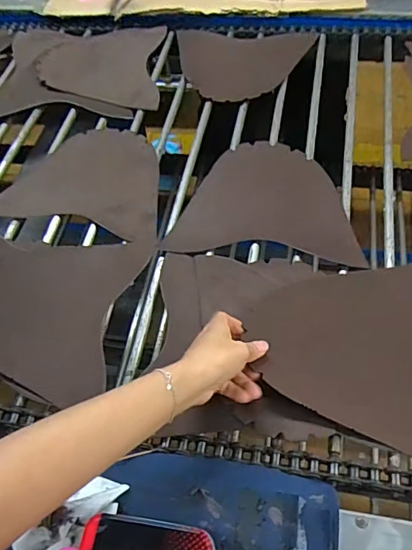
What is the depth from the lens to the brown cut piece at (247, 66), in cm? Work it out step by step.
Opposite edges: (176, 32), (317, 35)
Actual size across the view ≈ 25.0 cm
Size in pixels = √((317 - 176)² + (35 - 32)²) = 141 px
Focal length ≈ 470 px
Depth = focal length · actual size / size in pixels = 470 · 25.0 / 141 = 83.3 cm
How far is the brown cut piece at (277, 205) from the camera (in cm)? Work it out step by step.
Opposite edges: (162, 243), (366, 261)
Actual size across the view ≈ 28.9 cm
Size in pixels = √((366 - 162)² + (261 - 243)²) = 205 px
Depth = focal length · actual size / size in pixels = 470 · 28.9 / 205 = 66.3 cm
